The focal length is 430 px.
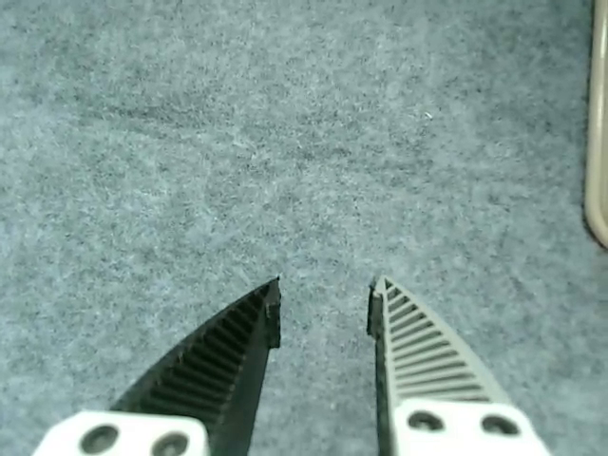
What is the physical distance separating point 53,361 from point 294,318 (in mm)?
79

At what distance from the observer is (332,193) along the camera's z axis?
0.471 ft

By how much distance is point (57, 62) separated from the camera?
15.8cm

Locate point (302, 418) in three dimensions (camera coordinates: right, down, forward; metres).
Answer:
(0.000, 0.057, 0.131)

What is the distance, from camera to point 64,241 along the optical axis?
0.15 meters

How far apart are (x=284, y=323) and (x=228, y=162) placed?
0.06 metres

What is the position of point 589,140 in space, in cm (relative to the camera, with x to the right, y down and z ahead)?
(9.4, -2.9, 14.2)

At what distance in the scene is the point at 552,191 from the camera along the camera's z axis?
141 millimetres

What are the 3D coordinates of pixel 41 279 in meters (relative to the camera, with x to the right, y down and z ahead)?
(-0.088, 0.017, 0.144)

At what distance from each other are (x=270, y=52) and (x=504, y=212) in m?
0.10

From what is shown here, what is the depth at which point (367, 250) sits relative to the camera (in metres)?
0.14

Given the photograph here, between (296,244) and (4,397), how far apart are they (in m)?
0.11

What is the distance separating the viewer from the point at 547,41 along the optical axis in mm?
150

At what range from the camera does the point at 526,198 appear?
0.14 m

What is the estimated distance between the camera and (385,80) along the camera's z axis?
148 mm

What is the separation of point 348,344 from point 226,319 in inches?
1.77

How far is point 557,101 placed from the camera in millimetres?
146

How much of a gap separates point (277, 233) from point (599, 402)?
111mm

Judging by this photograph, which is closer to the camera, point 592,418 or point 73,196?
point 592,418
